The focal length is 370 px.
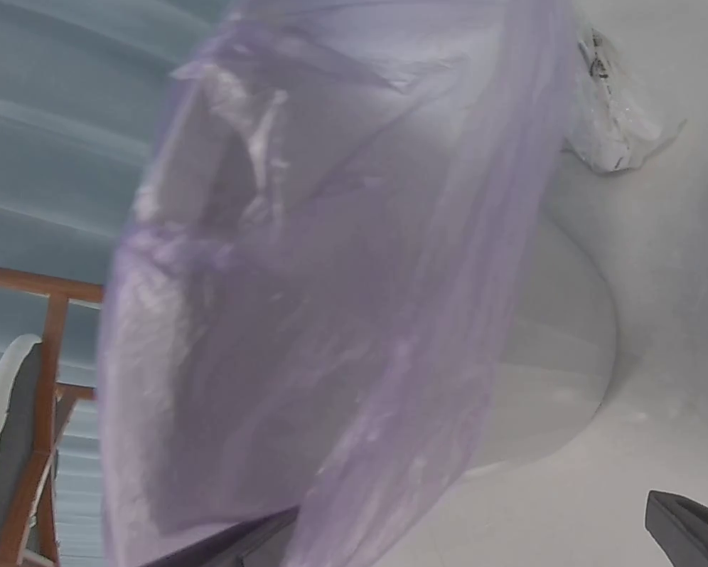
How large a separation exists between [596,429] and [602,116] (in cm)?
20.8

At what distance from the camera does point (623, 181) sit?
0.213 meters

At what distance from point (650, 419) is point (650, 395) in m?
0.015

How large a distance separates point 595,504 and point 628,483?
2.8 centimetres

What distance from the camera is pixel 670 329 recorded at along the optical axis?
161 millimetres

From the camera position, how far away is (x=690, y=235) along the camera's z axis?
16.2cm

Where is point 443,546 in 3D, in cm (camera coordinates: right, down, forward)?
(6.5, 23.4, 27.4)

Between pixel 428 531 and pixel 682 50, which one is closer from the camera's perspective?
pixel 682 50

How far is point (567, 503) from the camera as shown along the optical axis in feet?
0.620

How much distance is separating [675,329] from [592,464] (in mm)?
104

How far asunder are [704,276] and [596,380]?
9.7cm

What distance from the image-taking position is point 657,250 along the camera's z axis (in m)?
0.180

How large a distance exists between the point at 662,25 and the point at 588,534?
1.344 ft

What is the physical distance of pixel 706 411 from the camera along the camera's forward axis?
12.9 cm

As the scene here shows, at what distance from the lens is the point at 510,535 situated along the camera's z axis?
0.220 metres

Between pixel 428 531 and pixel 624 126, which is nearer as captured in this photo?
pixel 624 126

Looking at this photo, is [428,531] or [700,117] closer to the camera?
[700,117]

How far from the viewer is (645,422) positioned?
16.0 cm

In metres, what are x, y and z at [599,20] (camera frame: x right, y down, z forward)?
(0.213, -0.270, 0.265)

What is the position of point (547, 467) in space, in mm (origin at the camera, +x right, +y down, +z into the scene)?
(129, 130, 211)

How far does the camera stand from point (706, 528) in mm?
41
